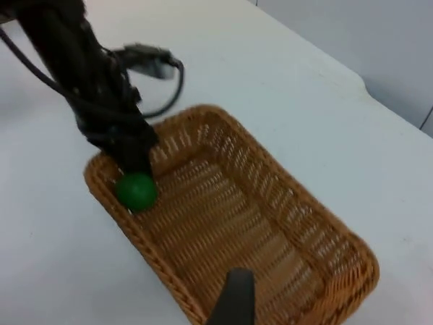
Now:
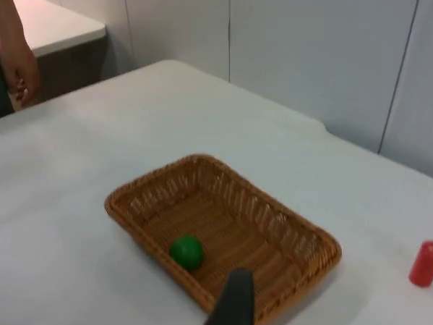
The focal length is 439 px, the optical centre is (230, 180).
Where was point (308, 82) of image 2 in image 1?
[355, 25]
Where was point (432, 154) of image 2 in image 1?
out of view
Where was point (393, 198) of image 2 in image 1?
out of view
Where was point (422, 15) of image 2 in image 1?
out of view
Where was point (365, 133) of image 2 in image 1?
[412, 99]
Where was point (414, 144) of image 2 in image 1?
out of view
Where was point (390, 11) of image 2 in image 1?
out of view
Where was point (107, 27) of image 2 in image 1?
out of view
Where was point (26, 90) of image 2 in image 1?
out of view
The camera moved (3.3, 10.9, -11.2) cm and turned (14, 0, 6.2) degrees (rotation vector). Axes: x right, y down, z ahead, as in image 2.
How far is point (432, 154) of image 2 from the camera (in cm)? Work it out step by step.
Same point in image 1: out of view, so can't triangulate
Estimated depth ~ 79.3 cm
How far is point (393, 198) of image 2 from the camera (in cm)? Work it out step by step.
Same point in image 1: out of view, so can't triangulate
Estimated depth ~ 72.4 cm
